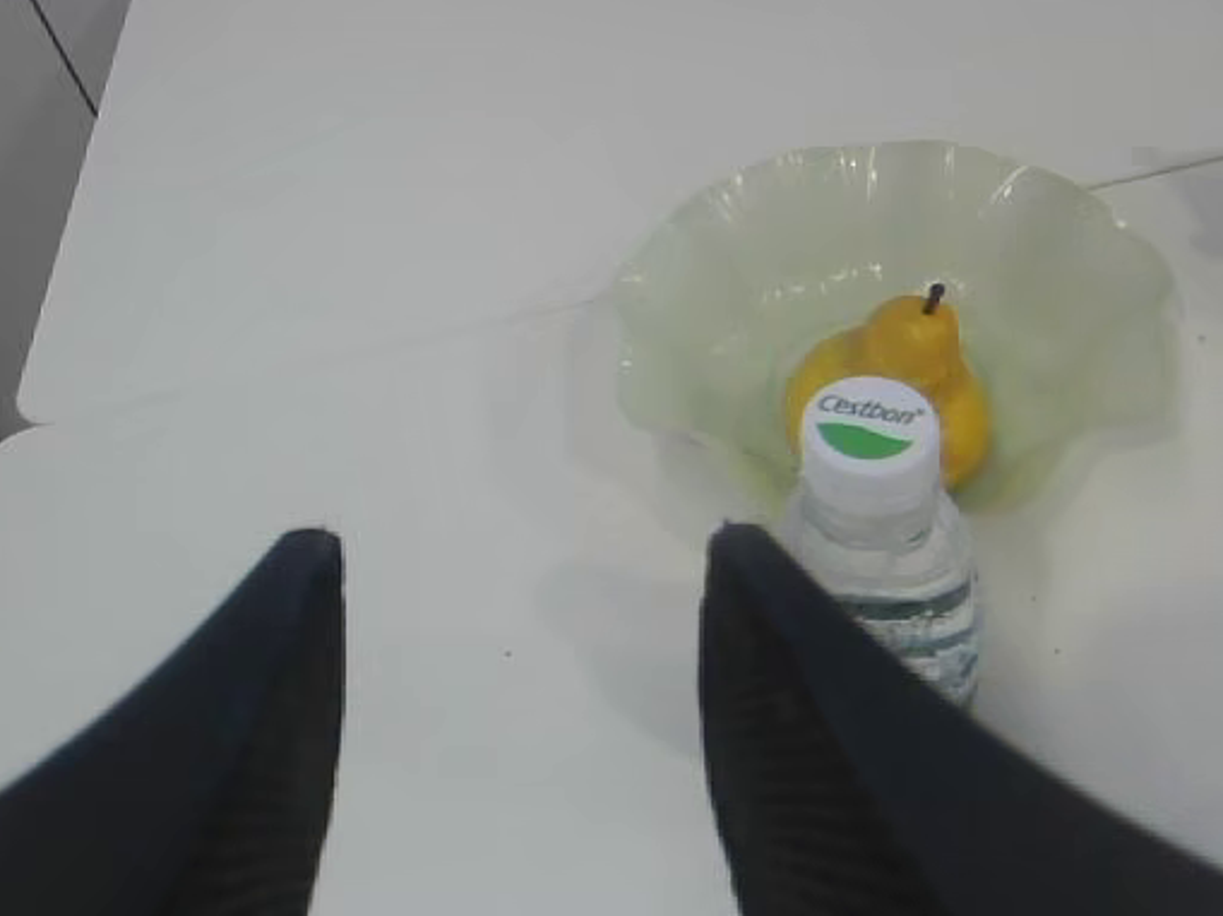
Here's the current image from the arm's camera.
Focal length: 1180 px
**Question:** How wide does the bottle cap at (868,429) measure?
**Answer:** 3.0 centimeters

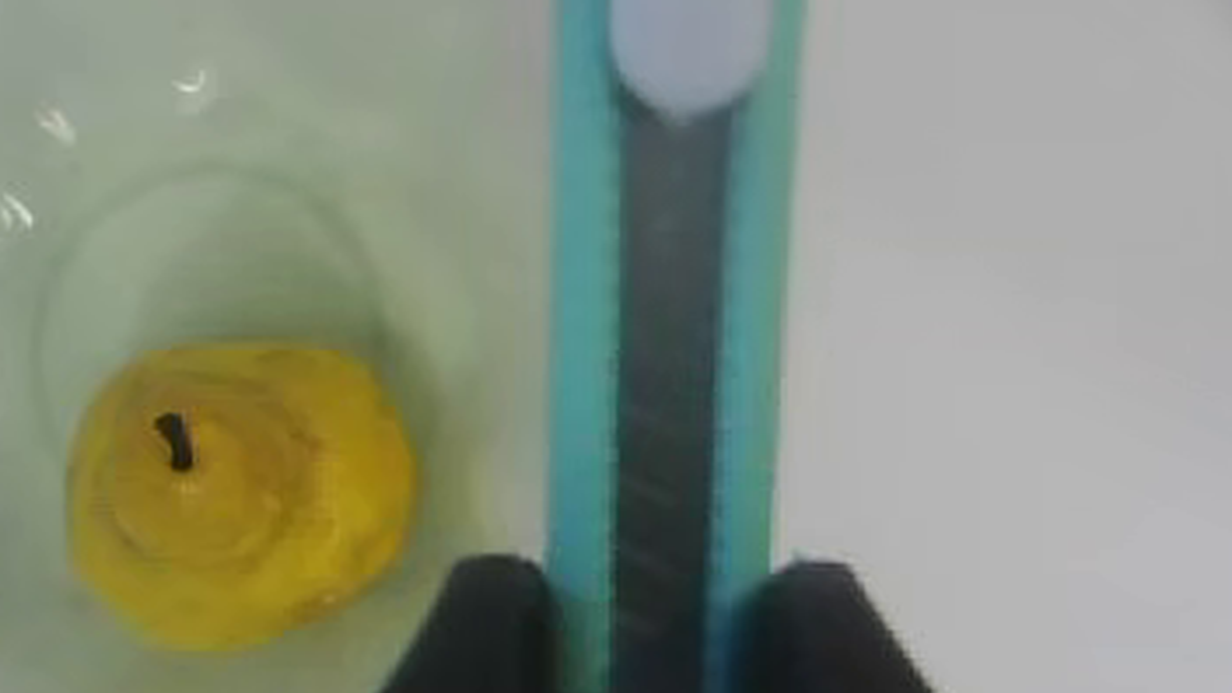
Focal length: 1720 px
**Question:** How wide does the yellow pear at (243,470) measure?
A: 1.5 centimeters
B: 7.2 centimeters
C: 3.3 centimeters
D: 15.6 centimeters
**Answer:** B

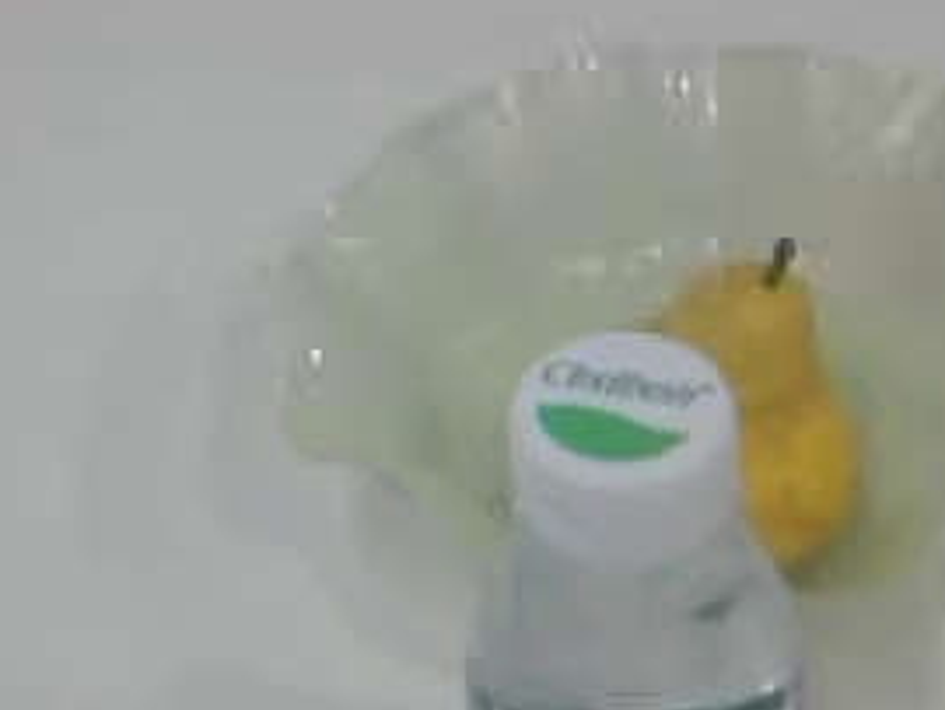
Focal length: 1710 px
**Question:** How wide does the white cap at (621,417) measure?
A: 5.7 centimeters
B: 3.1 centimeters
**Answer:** B

